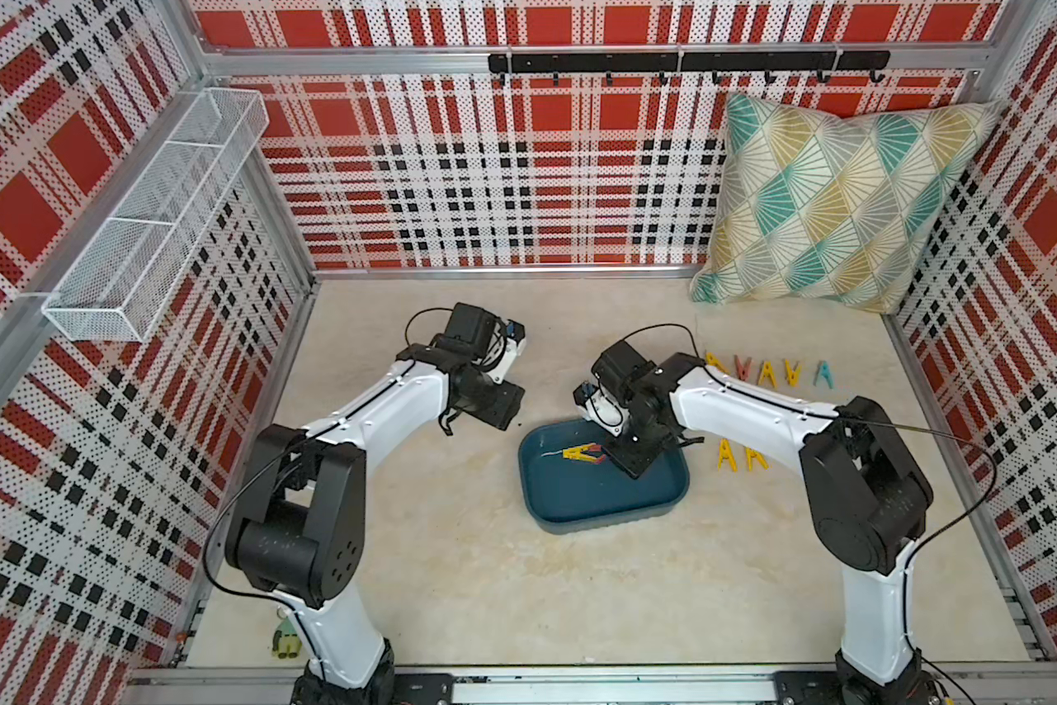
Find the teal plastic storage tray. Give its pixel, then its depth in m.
(564, 488), 0.947 m
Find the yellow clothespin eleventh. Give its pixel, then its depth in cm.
(727, 457), 96.7 cm
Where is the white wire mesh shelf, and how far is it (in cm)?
(117, 287), 70.0 cm
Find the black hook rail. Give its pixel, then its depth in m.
(755, 63), 0.923 m
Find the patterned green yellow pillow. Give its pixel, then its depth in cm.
(809, 205), 95.7 cm
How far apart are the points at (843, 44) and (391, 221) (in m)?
0.85
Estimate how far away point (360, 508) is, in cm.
50.7
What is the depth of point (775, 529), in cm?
90.1
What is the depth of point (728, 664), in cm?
79.1
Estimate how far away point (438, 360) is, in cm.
68.4
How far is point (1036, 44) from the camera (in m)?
0.86
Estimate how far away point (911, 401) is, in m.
1.05
